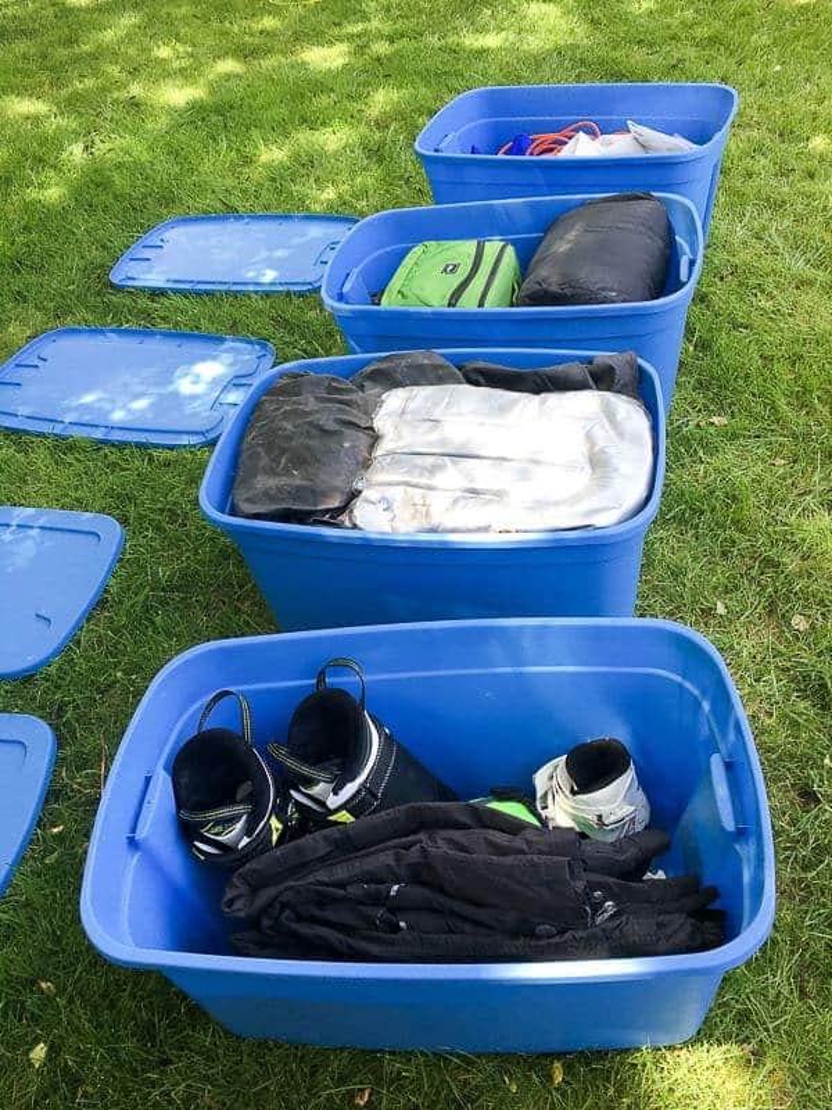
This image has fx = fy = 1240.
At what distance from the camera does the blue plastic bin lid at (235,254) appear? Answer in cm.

Approximately 325.7cm.

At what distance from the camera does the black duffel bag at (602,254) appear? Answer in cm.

Approximately 225.5cm.

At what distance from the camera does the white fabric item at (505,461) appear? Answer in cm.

Approximately 199.0cm.

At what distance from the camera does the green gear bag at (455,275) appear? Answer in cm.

Approximately 238.8cm.

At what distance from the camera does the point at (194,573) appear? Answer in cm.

Approximately 243.8cm.

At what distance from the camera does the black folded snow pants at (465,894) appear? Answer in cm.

Approximately 163.5cm.

